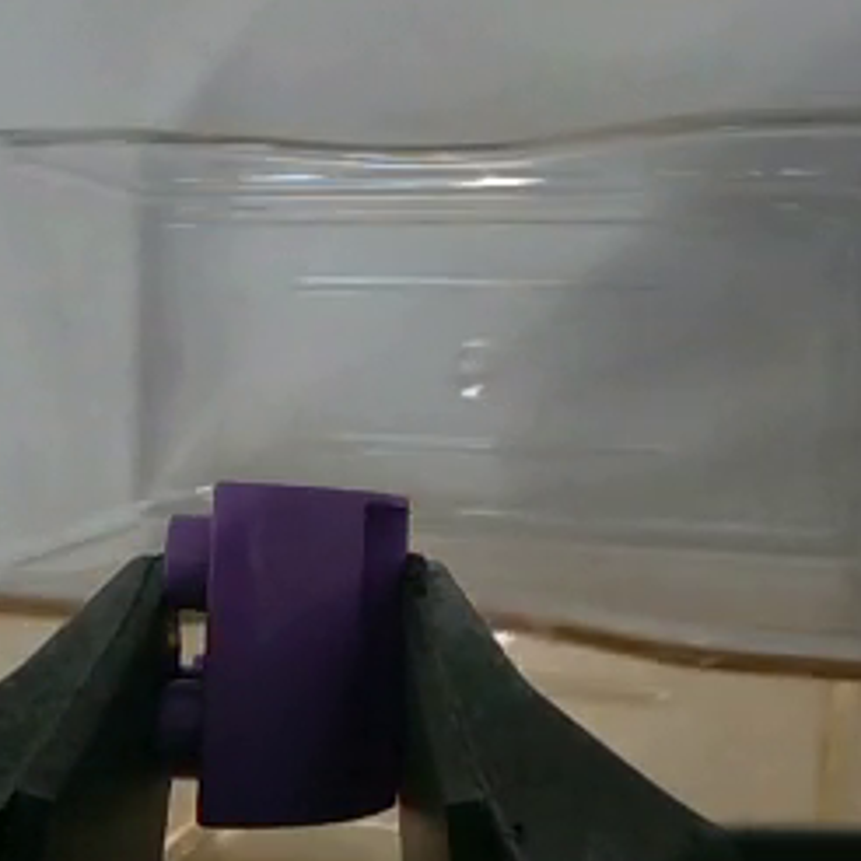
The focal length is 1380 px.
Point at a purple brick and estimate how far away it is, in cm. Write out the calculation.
Position in the image: (309, 677)
Edges: (281, 829), (288, 489)
Size in pixels = sqrt((288 - 281)^2 + (829 - 489)^2) = 340 px
Actual size: about 3.4 cm
Distance from the camera = focal length * actual size / size in pixels = 1380 * 3.4 / 340 = 13.8 cm
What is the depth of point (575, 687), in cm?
27.4
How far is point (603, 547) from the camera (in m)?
0.274
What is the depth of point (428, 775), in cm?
10.0
